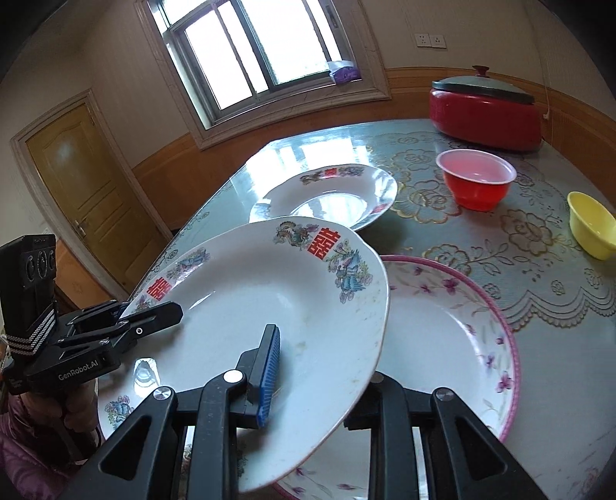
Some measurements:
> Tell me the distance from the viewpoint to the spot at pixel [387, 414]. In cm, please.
5.9 cm
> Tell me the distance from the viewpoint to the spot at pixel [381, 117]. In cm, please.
109.7 cm
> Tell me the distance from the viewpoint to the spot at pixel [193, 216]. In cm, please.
51.7 cm
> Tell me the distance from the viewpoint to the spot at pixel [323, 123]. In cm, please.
123.4 cm
